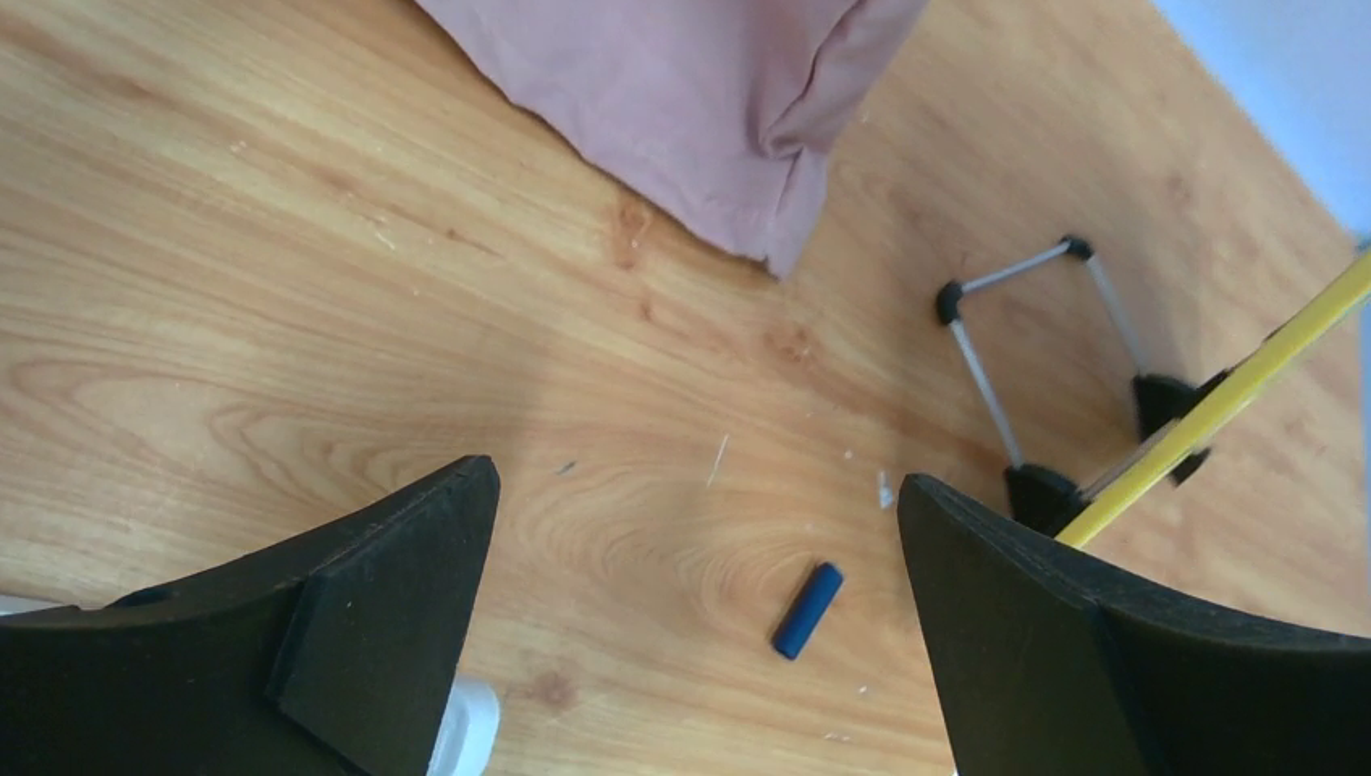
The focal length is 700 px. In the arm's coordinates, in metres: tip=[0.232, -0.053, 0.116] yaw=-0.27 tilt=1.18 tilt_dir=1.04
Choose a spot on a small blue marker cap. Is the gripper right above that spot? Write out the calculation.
Small blue marker cap: at (825, 581)
Spot straight below the gripper: (530, 507)
Gap right in the picture ≈ 0.126 m
Gap up in the picture ≈ -0.024 m
Picture right, in the arm's axes = (cos(yaw), sin(yaw)) = (cos(-0.27), sin(-0.27)) = (0.964, -0.267)
Picture up, in the arm's axes = (-sin(yaw), cos(yaw)) = (0.267, 0.964)
Move = gap right × picture right + gap up × picture up = 0.126 × (0.964, -0.267) + (-0.024) × (0.267, 0.964) = (0.115, -0.057) m
Target = tip + move = (0.232, -0.053) + (0.115, -0.057) = (0.347, -0.110) m
Length of the move = √(0.115² + (-0.057)²) = 0.128 m
Lined up (within 0.02 m)? 0.128 ≥ 0.02, so no
